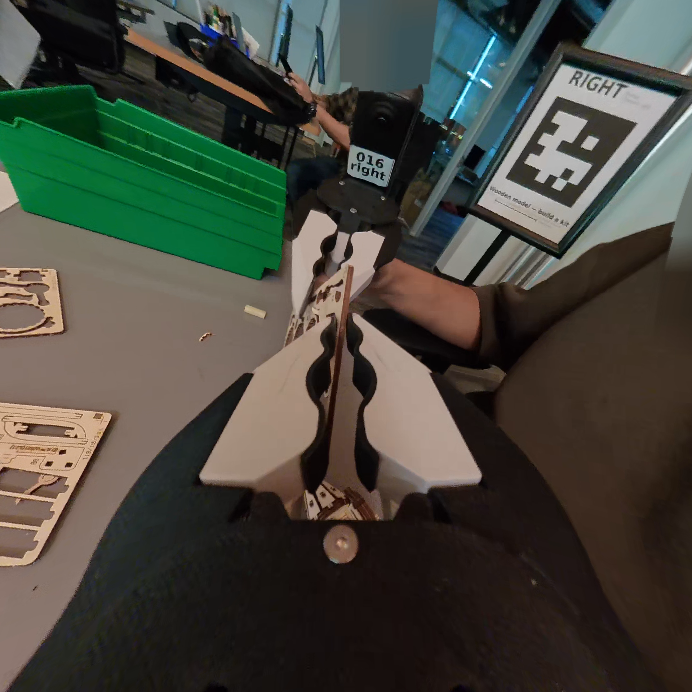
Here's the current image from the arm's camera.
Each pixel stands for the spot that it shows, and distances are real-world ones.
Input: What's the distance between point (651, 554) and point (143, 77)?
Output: 531.6 centimetres
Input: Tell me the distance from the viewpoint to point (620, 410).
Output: 23.2 centimetres
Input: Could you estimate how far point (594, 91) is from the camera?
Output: 53.7 centimetres
